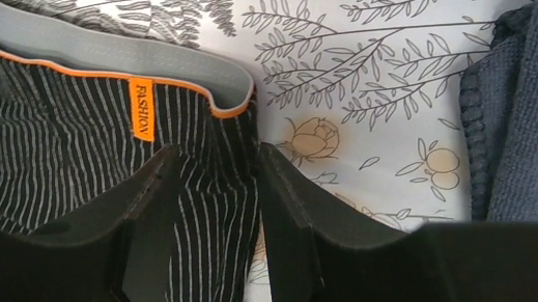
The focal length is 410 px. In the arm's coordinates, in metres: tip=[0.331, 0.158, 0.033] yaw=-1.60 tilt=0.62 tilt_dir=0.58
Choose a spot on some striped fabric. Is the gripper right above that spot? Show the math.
Striped fabric: pixel (8, 143)
Spot straight below the gripper: (222, 148)
Gap right in the image ≈ -0.129 m
Gap up in the image ≈ -0.029 m
Image right, in the arm's axes = (cos(yaw), sin(yaw)) = (cos(-1.60), sin(-1.60)) = (-0.029, -1.000)
Image up, in the arm's axes = (-sin(yaw), cos(yaw)) = (1.000, -0.029)
Move = gap right · image right + gap up · image up = -0.129 · (-0.029, -1.000) + (-0.029) · (1.000, -0.029) = (-0.025, 0.130) m
Target = tip + move = (0.331, 0.158) + (-0.025, 0.130) = (0.306, 0.288) m
Distance to move = √((-0.025)² + 0.130²) = 0.132 m
Lined up (within 0.02 m)? 0.132 ≥ 0.02, so no
